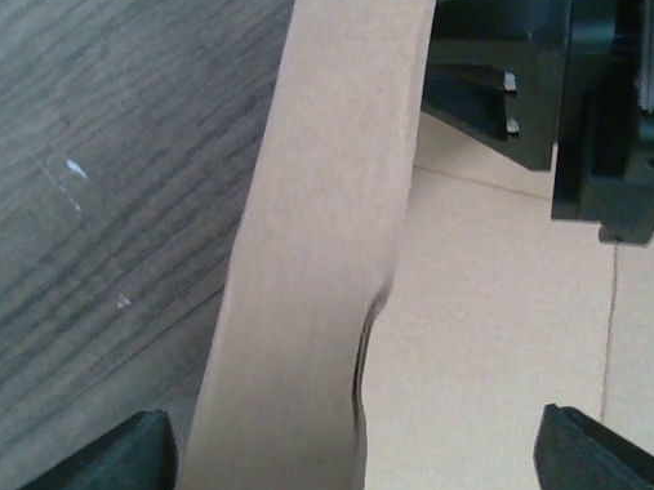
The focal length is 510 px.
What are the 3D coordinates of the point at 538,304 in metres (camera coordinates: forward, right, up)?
(0.236, 0.101, -0.029)

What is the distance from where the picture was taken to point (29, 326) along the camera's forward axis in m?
0.23

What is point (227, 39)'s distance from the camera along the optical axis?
0.24 m

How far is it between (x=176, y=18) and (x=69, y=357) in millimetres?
162

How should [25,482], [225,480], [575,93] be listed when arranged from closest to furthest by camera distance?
[225,480] → [575,93] → [25,482]

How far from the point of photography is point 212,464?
0.08 metres

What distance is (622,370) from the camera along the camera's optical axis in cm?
23.8

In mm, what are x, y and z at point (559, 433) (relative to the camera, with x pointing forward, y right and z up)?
(83, 40, -32)

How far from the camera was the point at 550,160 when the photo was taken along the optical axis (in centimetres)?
15.1

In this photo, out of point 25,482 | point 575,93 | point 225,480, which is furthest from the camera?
point 25,482

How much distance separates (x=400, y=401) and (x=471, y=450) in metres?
0.04

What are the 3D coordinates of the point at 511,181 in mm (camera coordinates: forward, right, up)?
(241, 90, 31)

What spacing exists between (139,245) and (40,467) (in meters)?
0.10

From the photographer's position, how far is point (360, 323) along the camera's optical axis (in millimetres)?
90

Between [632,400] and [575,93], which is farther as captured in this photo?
[632,400]

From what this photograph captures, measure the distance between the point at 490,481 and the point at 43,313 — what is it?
0.21 m

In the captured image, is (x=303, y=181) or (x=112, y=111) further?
(x=112, y=111)

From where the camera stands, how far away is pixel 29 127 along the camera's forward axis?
0.23 metres

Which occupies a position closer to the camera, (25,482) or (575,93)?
(575,93)

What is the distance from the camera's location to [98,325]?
0.23 metres

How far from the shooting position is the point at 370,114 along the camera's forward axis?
9.9 centimetres

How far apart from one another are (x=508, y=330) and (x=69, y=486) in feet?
0.68

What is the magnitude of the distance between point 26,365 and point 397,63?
20.9 centimetres
